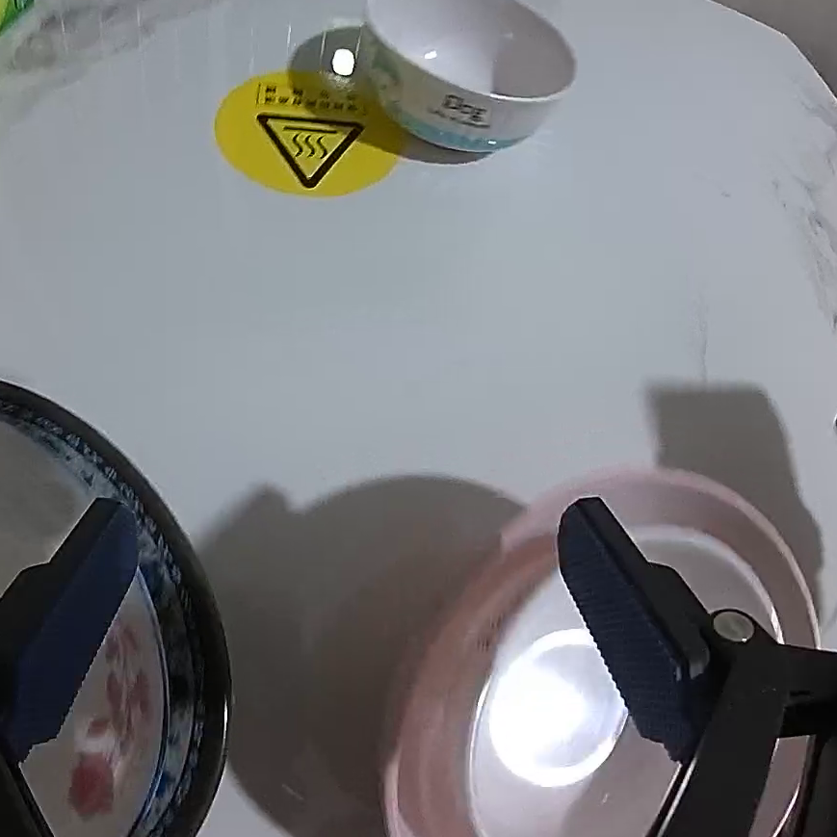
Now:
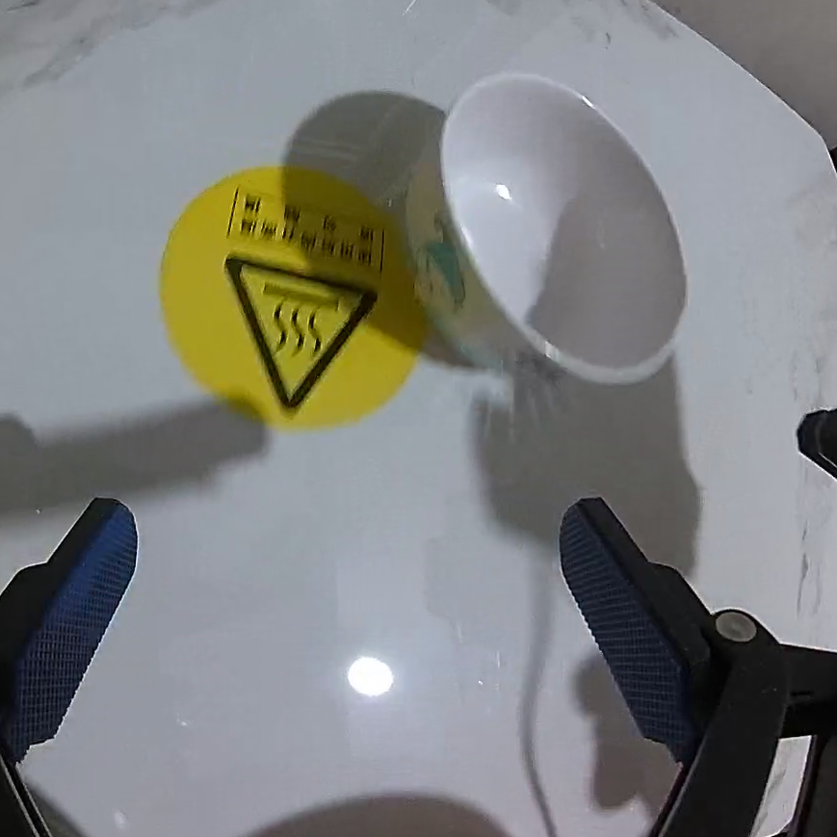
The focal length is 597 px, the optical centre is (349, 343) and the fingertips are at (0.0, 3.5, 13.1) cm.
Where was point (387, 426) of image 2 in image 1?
[383, 192]
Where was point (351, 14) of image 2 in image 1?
out of view
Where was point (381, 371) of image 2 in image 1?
[374, 163]
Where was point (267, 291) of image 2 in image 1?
[286, 129]
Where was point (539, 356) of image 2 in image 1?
[462, 92]
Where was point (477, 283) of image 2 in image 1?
[408, 66]
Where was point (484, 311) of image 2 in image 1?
[418, 80]
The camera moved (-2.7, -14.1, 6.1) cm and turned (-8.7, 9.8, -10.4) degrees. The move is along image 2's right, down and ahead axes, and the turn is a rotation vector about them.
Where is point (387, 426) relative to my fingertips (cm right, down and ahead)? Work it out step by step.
Match in image 1: (383, 192)
Lens distortion: small
With the camera's turn undone = (383, 192) rotated by (8.7, -9.8, 10.4) degrees = (317, 91)
Parallax in y = 91 - 426 = -335 px
Pixels from centre = 91 - 343 = -252 px
Depth = (focal length * move down - pixels from centre * move ahead) / parallax = (597 * (-14.1) - (-252) * 6.1) / (-335) = (-8417.7 - (-1537.2)) / (-335) = -6880.5 / (-335) = 20.5 cm
Right of the camera = (x - centre x) * depth / focal length = (387 - 349) * 20.5 / 597 = 1.3 cm
Down from the camera = (y - centre y) * depth / focal length = (426 - 343) * 20.5 / 597 = 2.9 cm
Offset = (right, down, depth) - fingertips = (1.3, 2.9, 20.5) - (0.0, 3.5, 13.1) = (1.3, -0.6, 7.4) cm
If I closed now, would that point be between the fingertips? no
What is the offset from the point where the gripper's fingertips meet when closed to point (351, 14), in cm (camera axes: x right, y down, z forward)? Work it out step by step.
Match in image 1: out of view, so can't triangulate
Depth by eye: about 25.4 cm
Right of the camera: about 0.1 cm
Down from the camera: about -15.7 cm
Offset = (right, down, depth) - fingertips = (0.1, -15.7, 25.4) - (0.0, 3.5, 13.1) = (0.1, -19.2, 12.3) cm
If I closed now, would that point be between the fingertips? no
